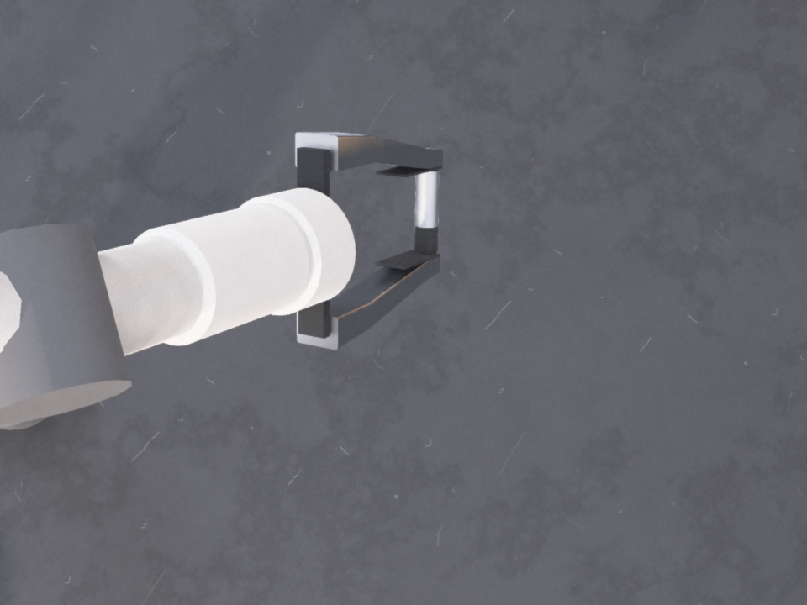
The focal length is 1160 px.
> I'd like to know how much farther the spot at column 436, row 178 is than the spot at column 303, row 202 from where the camera is. I need it in centimetres. Roughly is fine. Say it as you would aloud.
twelve centimetres
> I'd like to know how much farther the spot at column 577, row 45 is than the battery located at column 427, row 213 from where the camera is. I need it in centimetres. Roughly is fine. Say it as you would aloud.
seventeen centimetres
> Depth reading at the spot at column 415, row 281? I need it in centimetres. Roughly is fine. Say it as you would aloud.
sixty-seven centimetres
> What is the distance between the battery located at column 427, row 213 and the spot at column 48, row 269, measured point to point? I need it in centimetres. Roughly is fine. Say it as you would aloud.
thirty centimetres
> From the camera, how far is the spot at column 48, row 269? I need it in centimetres. Roughly is fine. Say it as you would aloud.
forty-two centimetres
> Estimate depth: the spot at column 385, row 15. I need it in centimetres. Roughly is fine. Say it as you would aloud.
eighty-six centimetres
